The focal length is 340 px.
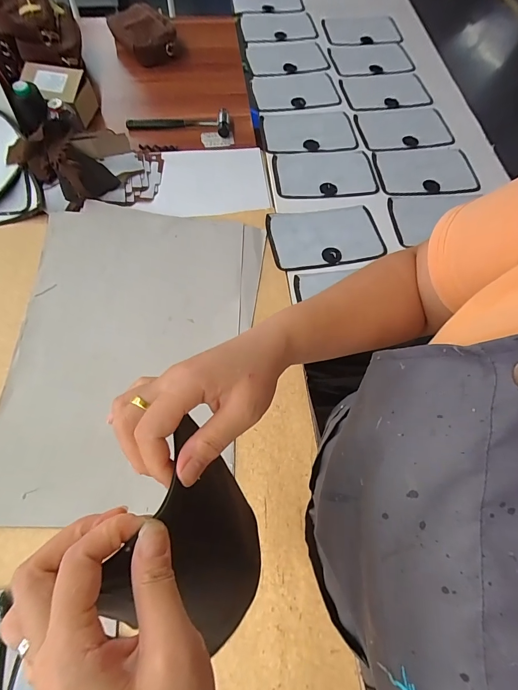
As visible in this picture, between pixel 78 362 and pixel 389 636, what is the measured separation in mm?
554

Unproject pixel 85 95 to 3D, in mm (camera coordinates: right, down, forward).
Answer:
(-393, -563, 788)

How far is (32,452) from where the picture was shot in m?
0.50

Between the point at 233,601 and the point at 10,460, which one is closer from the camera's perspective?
the point at 233,601

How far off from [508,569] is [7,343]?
676mm

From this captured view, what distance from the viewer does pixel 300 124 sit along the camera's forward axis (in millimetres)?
808

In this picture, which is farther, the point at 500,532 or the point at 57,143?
the point at 57,143

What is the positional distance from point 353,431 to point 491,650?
0.13 metres

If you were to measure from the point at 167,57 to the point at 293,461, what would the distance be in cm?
103.2

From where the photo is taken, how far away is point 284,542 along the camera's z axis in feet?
1.50

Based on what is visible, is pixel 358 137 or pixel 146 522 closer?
pixel 146 522

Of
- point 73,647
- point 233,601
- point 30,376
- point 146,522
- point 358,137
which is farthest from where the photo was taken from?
point 358,137

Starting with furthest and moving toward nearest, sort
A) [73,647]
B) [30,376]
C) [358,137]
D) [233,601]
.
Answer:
[358,137], [30,376], [233,601], [73,647]

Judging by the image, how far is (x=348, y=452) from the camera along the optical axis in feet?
0.83

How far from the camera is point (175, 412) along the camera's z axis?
0.639 feet

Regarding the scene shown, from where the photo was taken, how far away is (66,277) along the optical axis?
0.62 m

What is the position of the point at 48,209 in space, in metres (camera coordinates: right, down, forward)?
(-0.410, -0.264, 0.677)

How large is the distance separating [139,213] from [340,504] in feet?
2.11

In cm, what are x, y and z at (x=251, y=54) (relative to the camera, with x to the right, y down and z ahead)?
(-2.2, -81.3, 97.2)

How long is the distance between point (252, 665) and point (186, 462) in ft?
1.26

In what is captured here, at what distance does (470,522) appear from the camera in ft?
0.51

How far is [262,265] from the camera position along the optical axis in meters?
0.65

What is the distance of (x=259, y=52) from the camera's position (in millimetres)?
971
